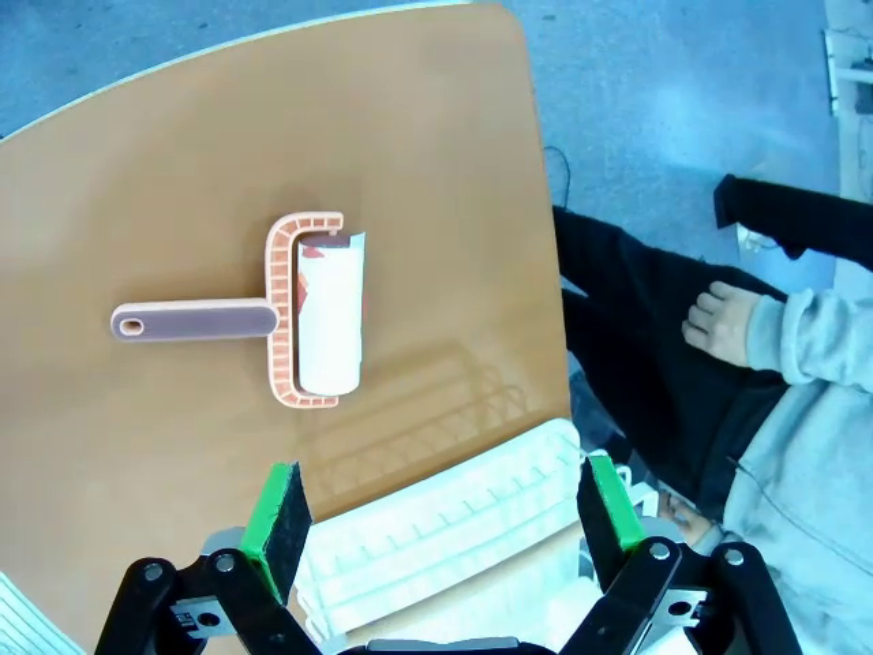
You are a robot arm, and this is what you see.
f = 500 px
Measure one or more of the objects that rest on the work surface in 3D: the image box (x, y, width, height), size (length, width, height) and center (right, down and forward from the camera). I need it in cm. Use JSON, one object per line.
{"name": "lint roller", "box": [110, 212, 256, 196], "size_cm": [16.6, 13.0, 5.0], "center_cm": [-11.3, -2.2, 30.1]}

